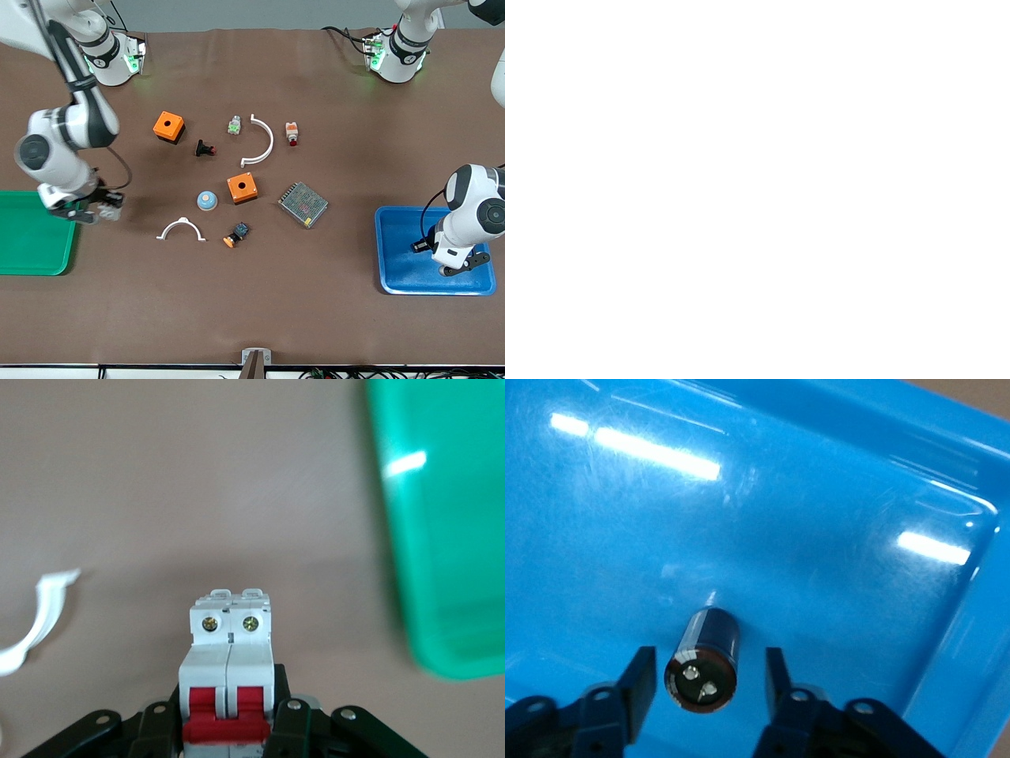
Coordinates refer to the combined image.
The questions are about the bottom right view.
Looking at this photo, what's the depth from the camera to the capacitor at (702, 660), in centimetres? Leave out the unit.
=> 13.6
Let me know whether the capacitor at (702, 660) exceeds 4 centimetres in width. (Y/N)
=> N.
